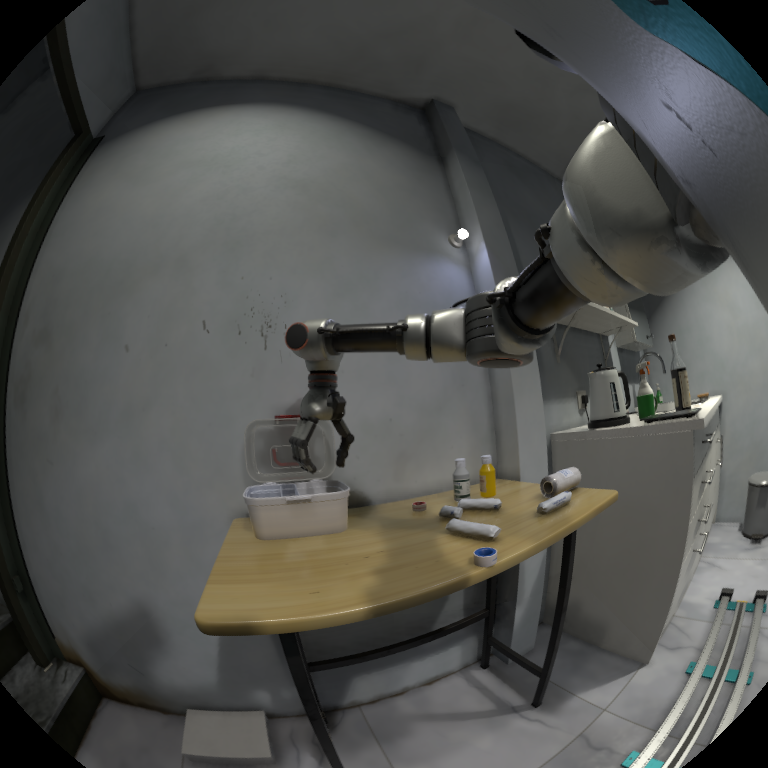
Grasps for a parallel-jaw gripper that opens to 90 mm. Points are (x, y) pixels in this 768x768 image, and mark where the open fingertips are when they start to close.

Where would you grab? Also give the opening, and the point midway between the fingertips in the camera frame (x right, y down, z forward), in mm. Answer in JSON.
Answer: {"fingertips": [[466, 561], [503, 559]], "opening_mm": 53, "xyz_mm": [139, 244, 337]}

